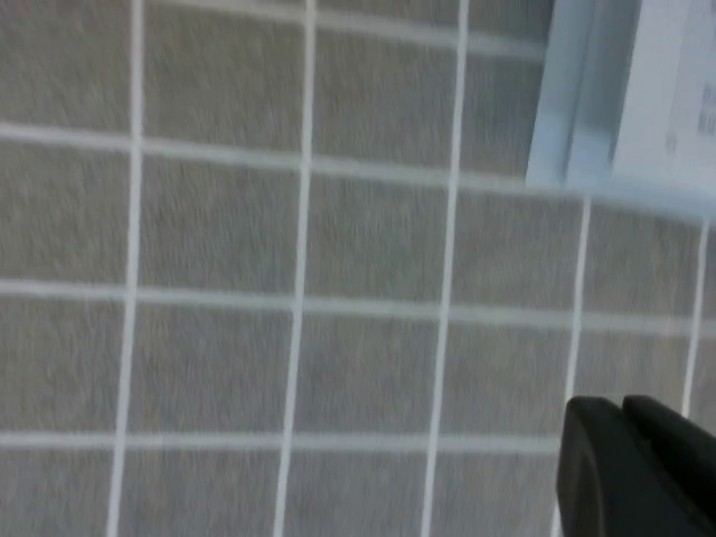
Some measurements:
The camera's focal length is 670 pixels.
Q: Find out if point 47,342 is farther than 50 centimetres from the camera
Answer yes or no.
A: no
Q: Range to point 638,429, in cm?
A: 9.9
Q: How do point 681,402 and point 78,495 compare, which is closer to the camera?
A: point 78,495
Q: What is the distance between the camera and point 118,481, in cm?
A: 22.1
